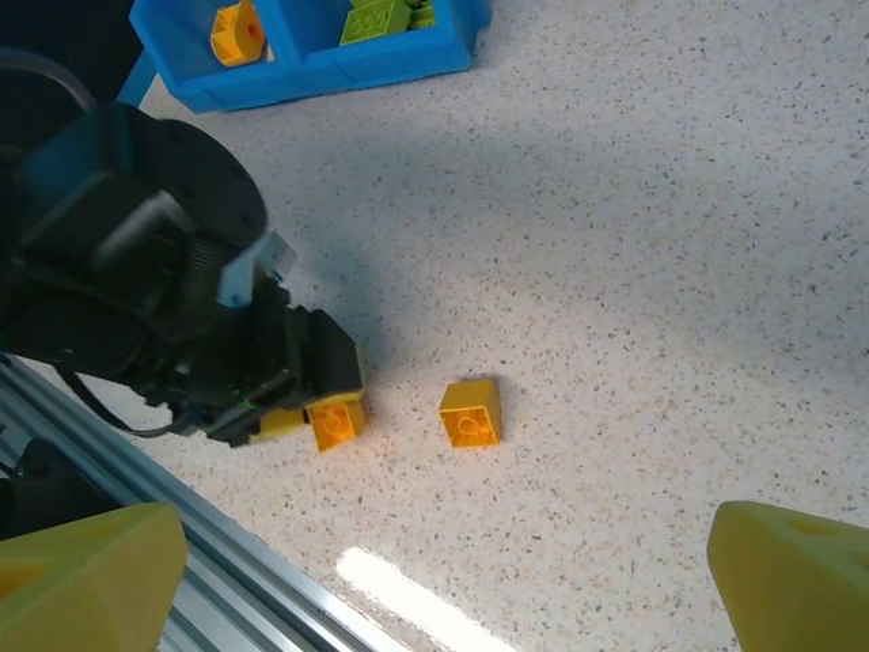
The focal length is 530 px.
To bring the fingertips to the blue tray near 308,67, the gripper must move 0.110 m to the left, 0.075 m up and 0.426 m forward.
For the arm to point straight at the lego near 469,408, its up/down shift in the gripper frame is 0.111 m down.
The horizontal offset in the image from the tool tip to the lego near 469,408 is 0.017 m to the right.
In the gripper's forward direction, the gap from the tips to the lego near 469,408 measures 0.199 m.
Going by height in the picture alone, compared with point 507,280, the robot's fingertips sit lower.
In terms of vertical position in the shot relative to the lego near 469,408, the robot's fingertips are further down.
